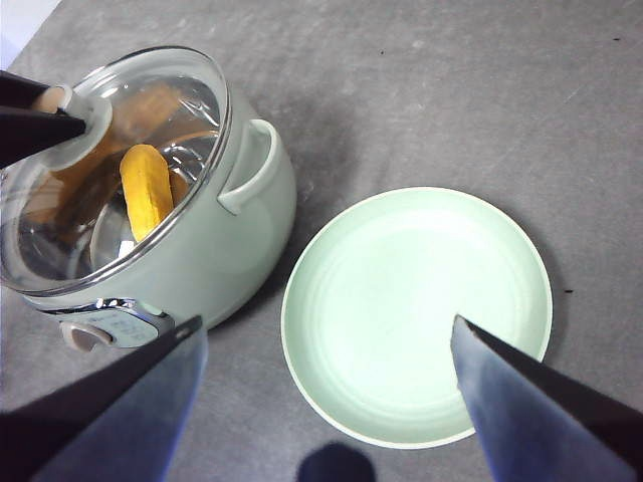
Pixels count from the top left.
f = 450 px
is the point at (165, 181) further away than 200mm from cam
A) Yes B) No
A
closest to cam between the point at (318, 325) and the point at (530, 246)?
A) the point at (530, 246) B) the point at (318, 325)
A
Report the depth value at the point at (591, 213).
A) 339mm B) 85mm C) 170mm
A
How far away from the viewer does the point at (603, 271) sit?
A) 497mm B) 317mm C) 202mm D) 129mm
B
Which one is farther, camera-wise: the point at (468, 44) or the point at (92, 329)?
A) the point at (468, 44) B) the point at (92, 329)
A
